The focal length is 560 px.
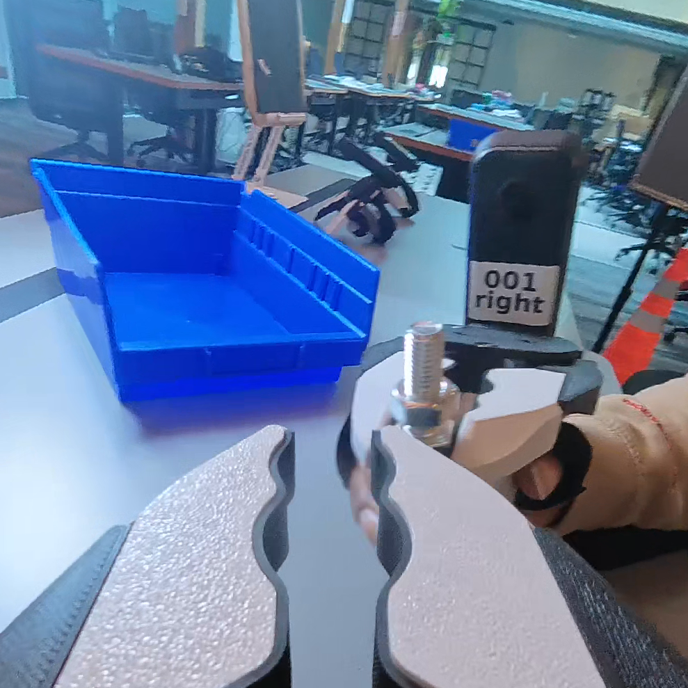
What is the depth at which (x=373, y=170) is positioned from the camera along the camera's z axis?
1115 millimetres

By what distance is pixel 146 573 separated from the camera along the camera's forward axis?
3.10 inches

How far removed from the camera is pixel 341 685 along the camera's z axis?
228mm

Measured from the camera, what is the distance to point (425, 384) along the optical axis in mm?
148

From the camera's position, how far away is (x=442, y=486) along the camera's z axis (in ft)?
0.335

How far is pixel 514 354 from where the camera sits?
23.6 centimetres

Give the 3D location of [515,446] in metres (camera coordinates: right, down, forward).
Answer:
(0.052, 0.032, 0.165)

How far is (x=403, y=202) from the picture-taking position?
4.827ft

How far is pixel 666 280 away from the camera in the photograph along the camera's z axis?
2120 millimetres

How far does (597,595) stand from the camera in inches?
2.99
